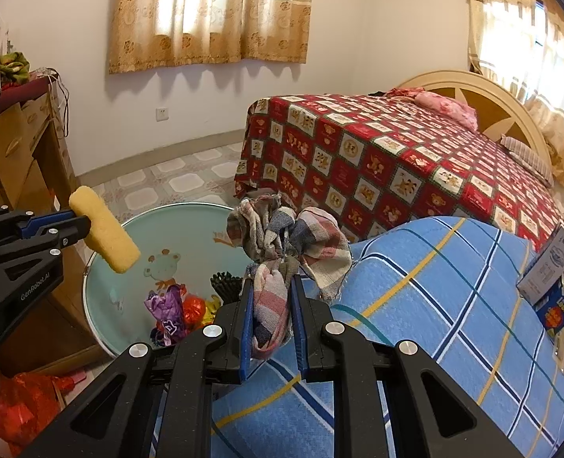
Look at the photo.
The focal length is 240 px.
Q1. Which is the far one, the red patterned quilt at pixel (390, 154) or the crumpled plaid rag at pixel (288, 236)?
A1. red patterned quilt

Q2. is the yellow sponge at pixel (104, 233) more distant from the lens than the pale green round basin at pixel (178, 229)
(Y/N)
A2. N

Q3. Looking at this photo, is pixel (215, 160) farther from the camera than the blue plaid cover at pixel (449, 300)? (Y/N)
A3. Y

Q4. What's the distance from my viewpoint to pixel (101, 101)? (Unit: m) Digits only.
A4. 0.984

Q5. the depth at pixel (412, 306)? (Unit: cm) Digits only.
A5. 19.9

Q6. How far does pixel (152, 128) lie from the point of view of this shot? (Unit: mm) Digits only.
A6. 1348

